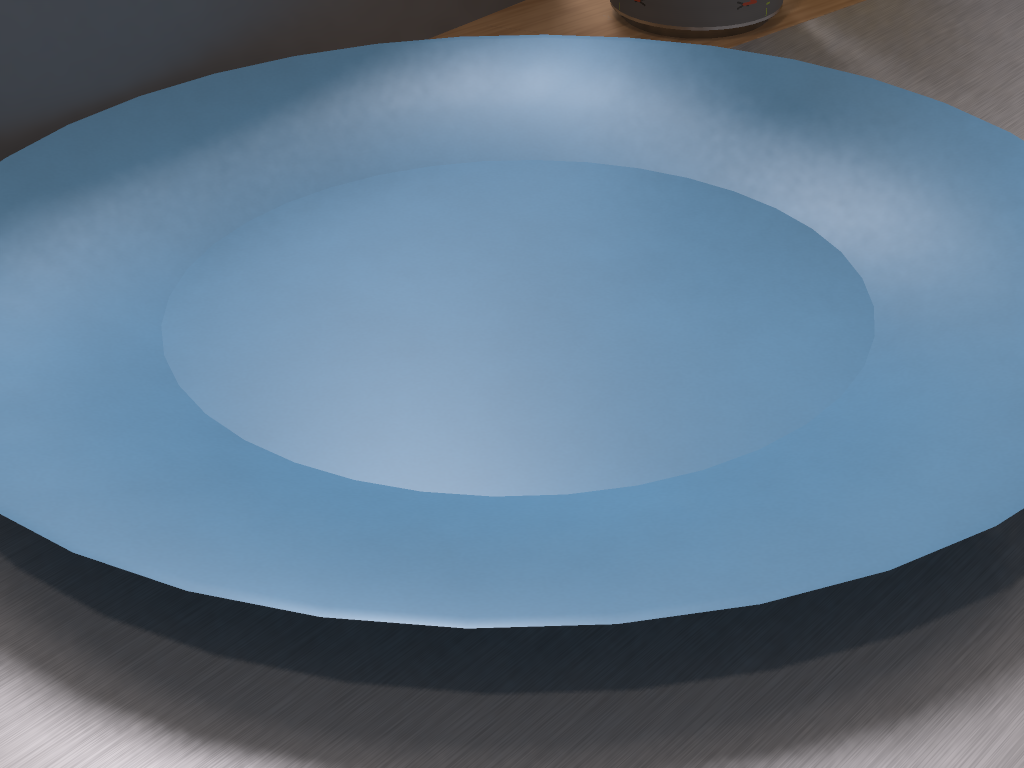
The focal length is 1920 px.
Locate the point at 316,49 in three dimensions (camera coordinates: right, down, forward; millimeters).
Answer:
(-55, -94, 541)

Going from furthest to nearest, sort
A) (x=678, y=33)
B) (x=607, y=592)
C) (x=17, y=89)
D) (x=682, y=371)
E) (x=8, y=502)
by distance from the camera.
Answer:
(x=678, y=33) → (x=17, y=89) → (x=682, y=371) → (x=8, y=502) → (x=607, y=592)

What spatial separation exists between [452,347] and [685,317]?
0.051m

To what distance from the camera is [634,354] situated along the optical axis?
39.8cm

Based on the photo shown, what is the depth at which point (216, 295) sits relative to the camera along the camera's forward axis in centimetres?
42.4

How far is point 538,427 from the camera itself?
1.226 ft

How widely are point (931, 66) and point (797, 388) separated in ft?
0.654

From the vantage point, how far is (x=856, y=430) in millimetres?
364

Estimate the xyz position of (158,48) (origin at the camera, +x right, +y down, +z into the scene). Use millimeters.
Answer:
(-92, -87, 497)

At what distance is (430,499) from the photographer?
350 mm

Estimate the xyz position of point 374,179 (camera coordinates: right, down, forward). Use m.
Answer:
(-0.034, -0.051, 0.477)

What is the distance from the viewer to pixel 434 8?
573mm

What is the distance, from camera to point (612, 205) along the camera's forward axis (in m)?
0.462

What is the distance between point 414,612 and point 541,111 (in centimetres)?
22.6

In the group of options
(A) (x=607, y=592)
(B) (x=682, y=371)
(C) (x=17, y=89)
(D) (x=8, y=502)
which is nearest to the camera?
(A) (x=607, y=592)

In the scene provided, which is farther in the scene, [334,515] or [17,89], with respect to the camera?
[17,89]

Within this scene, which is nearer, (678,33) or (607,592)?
(607,592)

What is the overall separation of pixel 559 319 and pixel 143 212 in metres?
0.107

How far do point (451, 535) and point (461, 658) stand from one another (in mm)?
23

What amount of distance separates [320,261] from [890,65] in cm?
20.1

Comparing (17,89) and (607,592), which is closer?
(607,592)

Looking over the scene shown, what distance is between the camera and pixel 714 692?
310 mm

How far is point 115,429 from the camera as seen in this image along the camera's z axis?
14.31 inches
